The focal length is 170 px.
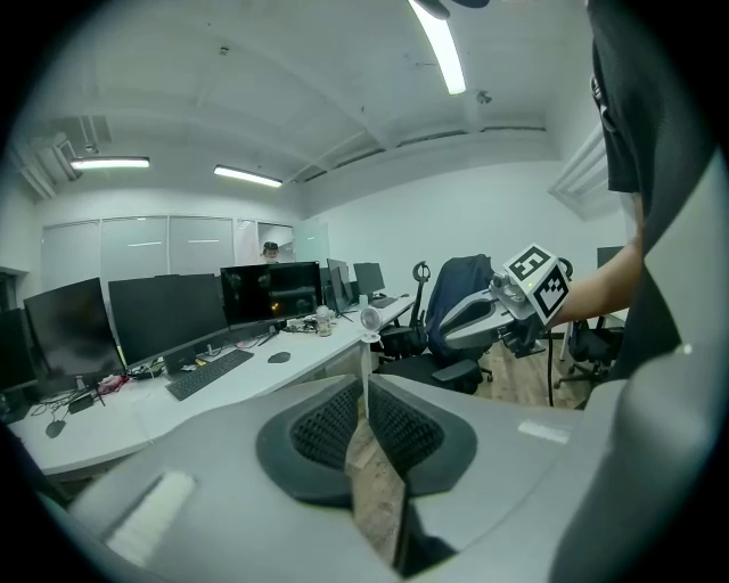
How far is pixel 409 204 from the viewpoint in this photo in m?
2.753

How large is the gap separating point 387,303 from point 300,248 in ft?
10.006

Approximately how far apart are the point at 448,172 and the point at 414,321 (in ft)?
8.665

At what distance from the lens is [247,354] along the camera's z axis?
736 millimetres

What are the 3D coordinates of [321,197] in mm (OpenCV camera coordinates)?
(-1005, -2207, 3706)

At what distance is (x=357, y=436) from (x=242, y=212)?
3984mm

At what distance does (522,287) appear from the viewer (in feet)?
0.560

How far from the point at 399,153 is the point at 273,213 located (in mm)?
2931

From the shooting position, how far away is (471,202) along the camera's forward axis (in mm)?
2272

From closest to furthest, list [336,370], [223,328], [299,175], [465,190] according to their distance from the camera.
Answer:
[223,328] < [336,370] < [465,190] < [299,175]

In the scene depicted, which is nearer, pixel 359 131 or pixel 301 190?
pixel 359 131

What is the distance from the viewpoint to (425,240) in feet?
8.818

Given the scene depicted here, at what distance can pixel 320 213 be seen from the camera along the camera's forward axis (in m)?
3.736

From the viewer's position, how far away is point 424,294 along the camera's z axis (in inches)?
109.31

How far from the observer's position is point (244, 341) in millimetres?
932

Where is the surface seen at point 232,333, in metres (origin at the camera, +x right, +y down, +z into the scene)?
(-0.797, 0.258, 0.878)

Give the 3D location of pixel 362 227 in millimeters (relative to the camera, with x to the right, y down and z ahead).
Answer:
(-30, -1245, 3236)

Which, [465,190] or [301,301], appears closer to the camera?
[301,301]

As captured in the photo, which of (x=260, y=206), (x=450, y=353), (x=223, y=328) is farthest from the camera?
(x=260, y=206)

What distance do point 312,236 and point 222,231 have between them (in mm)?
1897

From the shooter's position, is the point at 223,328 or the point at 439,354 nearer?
the point at 223,328

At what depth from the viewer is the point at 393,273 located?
9.871 feet

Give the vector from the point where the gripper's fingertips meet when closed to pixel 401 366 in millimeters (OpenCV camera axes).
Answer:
(249, 469, 1005)

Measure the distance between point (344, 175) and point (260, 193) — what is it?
1.886 meters

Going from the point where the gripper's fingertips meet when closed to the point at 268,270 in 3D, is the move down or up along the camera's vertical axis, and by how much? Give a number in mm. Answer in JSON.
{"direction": "up", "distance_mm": 176}

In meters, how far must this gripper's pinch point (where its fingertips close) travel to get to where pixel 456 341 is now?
0.156

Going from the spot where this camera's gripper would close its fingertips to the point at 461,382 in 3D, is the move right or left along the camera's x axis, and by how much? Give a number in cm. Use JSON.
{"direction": "right", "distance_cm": 45.1}
